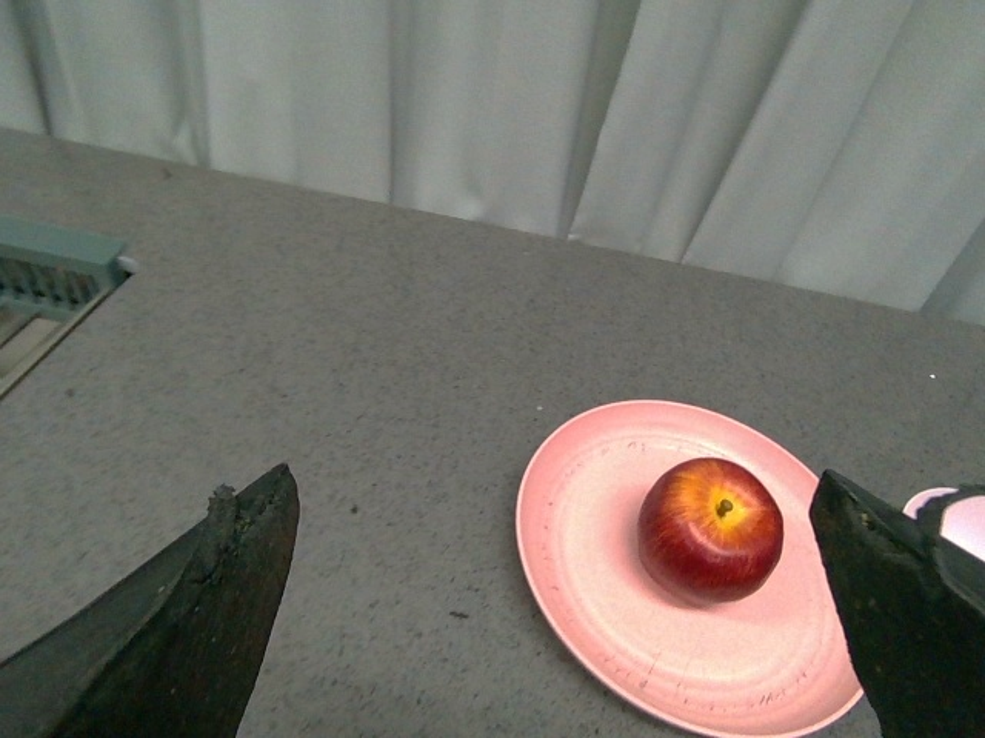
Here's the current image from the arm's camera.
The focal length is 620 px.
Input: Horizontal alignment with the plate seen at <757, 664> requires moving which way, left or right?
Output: Right, judging by the image.
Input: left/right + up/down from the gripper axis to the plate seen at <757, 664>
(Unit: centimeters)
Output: Move 14.2 cm right and 24.9 cm down.
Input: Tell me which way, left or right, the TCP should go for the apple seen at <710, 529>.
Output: Pretty sure it's right.
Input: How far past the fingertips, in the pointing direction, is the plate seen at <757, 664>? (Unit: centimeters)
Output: Roughly 14.0 cm ahead of the tips.
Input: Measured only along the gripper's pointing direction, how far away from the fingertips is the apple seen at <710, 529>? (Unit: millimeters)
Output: 166 mm from the fingertips.
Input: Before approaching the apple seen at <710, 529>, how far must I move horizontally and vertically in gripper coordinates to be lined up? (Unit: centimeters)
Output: It's 10.8 cm right and 16.9 cm down in the gripper's frame.
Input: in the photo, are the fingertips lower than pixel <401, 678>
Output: No.
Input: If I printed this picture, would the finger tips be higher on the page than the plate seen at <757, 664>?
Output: Yes.
